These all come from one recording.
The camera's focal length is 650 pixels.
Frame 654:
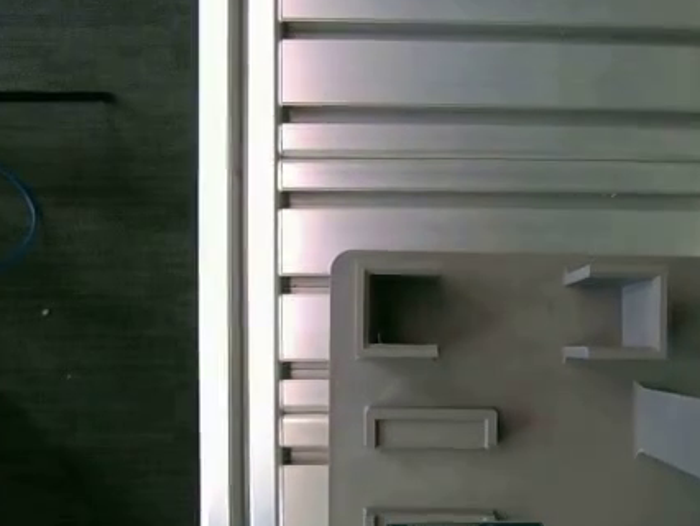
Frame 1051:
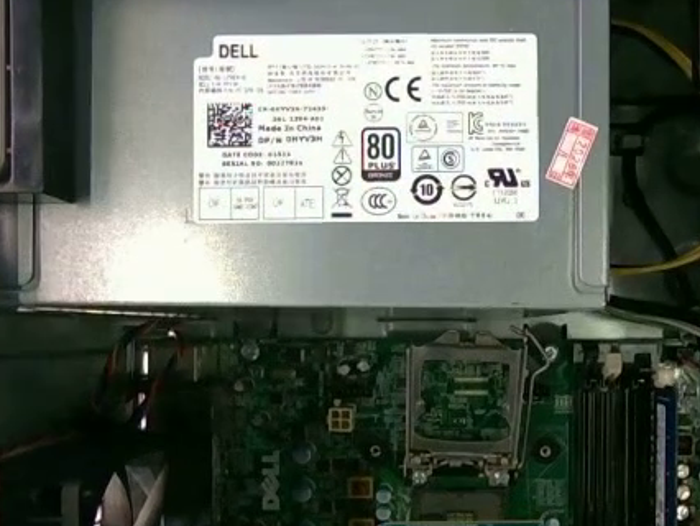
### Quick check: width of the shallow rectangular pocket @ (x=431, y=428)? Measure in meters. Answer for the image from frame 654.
0.019 metres

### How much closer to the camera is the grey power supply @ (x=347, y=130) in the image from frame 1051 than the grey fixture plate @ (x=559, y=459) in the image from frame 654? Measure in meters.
0.157 metres

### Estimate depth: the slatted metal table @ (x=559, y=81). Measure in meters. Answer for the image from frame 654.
0.309 metres

